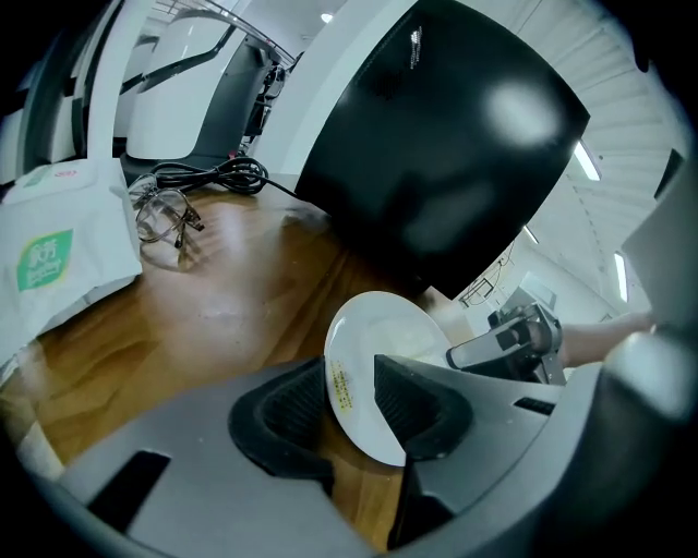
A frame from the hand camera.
Find the depth of the surface at [199, 320]. Report lengths in cm. Round it. Leave out the unit. 10
